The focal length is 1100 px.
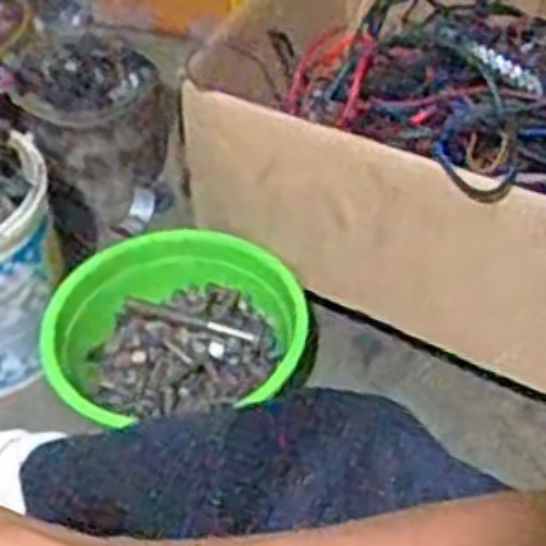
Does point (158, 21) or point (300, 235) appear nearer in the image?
point (300, 235)

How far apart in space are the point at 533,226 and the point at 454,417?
0.210 meters

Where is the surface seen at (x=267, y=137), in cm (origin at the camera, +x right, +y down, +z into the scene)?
(-0.4, -11.3, 92.5)

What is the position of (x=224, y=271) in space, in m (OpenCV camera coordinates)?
(-0.045, -0.002, 1.044)

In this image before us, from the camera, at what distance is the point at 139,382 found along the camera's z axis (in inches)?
38.93

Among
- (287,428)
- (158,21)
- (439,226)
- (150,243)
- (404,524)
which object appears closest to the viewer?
(404,524)

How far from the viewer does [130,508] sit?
0.676 metres

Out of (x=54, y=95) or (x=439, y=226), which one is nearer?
(x=439, y=226)

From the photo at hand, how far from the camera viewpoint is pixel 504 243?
0.888 metres

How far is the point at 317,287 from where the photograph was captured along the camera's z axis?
1.001m

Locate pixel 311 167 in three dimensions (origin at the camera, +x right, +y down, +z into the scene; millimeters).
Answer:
(33, -88, 921)

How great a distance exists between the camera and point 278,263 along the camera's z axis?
3.317ft

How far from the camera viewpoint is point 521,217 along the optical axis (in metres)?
0.869

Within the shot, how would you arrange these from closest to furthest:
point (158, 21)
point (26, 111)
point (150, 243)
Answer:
point (150, 243) → point (26, 111) → point (158, 21)

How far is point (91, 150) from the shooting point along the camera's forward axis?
1128mm

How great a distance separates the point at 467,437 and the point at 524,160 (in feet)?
0.833

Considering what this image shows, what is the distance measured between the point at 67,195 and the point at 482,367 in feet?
1.549

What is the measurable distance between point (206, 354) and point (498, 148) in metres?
0.317

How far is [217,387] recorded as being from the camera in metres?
0.979

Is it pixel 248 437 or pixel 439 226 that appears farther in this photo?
pixel 439 226

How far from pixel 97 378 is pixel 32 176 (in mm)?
187

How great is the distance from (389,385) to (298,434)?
37.5 cm

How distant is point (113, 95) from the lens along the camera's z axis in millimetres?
1124
